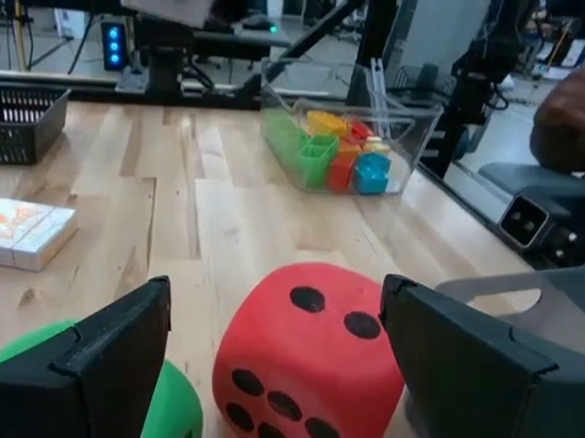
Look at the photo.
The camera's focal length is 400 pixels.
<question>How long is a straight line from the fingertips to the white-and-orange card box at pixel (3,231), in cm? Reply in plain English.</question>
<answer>The white-and-orange card box is 28.8 cm away.</answer>
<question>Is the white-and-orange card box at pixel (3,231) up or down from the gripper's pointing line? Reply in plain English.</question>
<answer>Move the gripper down.</answer>
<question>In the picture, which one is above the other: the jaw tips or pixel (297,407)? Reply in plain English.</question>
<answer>In the picture, the jaw tips are above pixel (297,407).</answer>
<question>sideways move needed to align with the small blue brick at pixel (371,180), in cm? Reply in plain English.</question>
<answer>Just about 14.0 cm to the right.</answer>
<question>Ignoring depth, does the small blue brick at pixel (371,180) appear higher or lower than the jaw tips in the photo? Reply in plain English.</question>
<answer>The small blue brick at pixel (371,180) is higher in the photo.</answer>
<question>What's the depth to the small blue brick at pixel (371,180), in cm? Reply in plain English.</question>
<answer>It's about 47.0 cm away.</answer>
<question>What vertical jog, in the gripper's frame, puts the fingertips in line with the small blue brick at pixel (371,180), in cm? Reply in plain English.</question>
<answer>You'd move 5.8 cm down.</answer>
